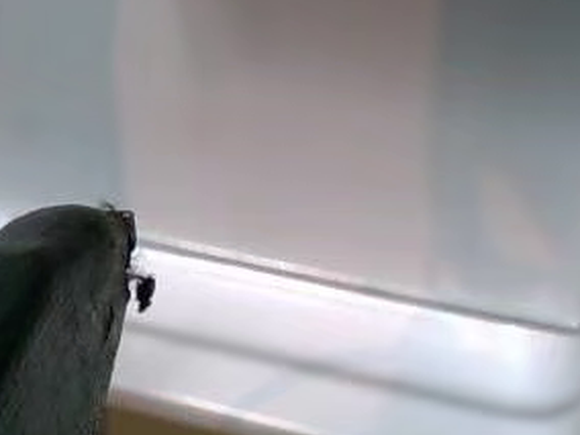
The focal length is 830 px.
Q: distance between point (x=246, y=72) and point (x=482, y=239)?
A: 179 mm B: 126 mm C: 89 mm D: 63 mm
C
ok so point (x=39, y=382) and point (x=313, y=111), which one is further away from the camera in this shot
A: point (x=39, y=382) B: point (x=313, y=111)
B
How far is point (x=313, y=111) from point (x=517, y=405)?
A: 105 mm B: 183 mm
A
Based on this photo, what's the distance between point (x=309, y=117) and point (x=39, y=382)?
A: 98 mm B: 52 mm C: 184 mm D: 28 mm
C
Guess how far point (x=387, y=158) is from the lens.
A: 410 mm B: 249 mm C: 152 mm
B
